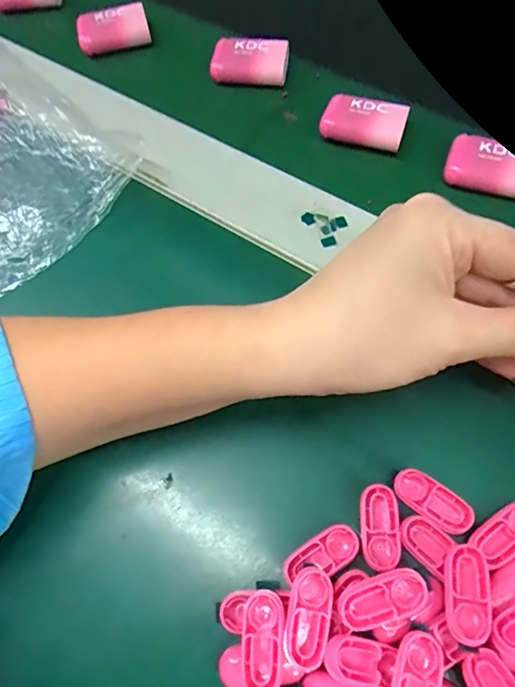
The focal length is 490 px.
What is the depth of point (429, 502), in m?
0.209
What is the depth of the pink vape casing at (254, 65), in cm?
33.4
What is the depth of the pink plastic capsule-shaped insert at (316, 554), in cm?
20.7
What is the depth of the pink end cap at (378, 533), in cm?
21.0
